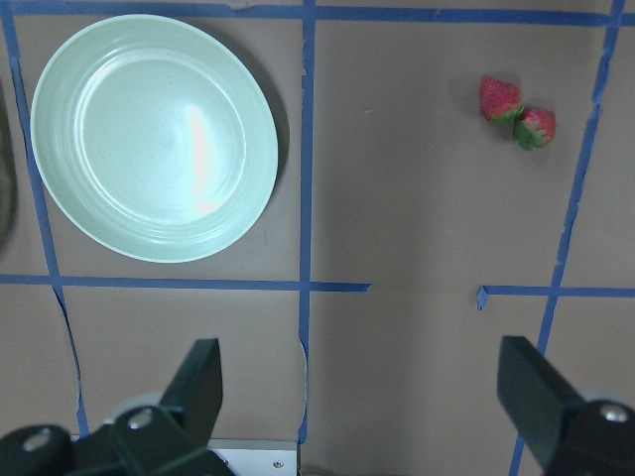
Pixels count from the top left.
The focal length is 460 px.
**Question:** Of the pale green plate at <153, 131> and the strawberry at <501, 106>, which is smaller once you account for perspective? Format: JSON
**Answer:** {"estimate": "strawberry"}

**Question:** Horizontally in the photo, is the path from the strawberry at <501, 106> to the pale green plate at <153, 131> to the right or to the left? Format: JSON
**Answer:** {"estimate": "left"}

